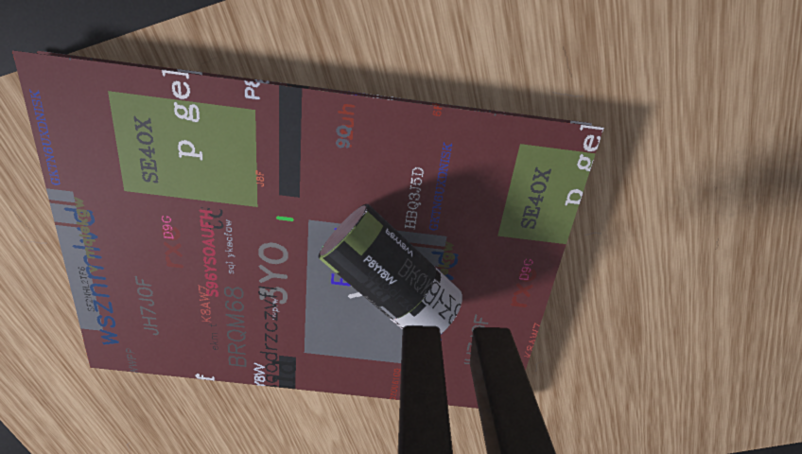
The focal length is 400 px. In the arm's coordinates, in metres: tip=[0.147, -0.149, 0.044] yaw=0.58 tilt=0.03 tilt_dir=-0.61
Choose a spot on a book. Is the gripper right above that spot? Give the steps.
Book: pixel (253, 206)
Going straight down, the gripper lands at: (447, 300)
Offset right in the image ≈ -0.074 m
Offset up in the image ≈ 0.026 m
Image right, in the arm's axes = (cos(yaw), sin(yaw)) = (cos(0.58), sin(0.58)) = (0.836, 0.548)
Image up, in the arm's axes = (-sin(yaw), cos(yaw)) = (-0.548, 0.836)
Move = offset right · image right + offset up · image up = -0.074 · (0.836, 0.548) + 0.026 · (-0.548, 0.836) = (-0.076, -0.019) m
Goal = tip + move = (0.147, -0.149) + (-0.076, -0.019) = (0.071, -0.168) m
Distance to move = √((-0.076)² + (-0.019)²) = 0.078 m
Lined up (within 0.02 m)? 0.078 ≥ 0.02, so no
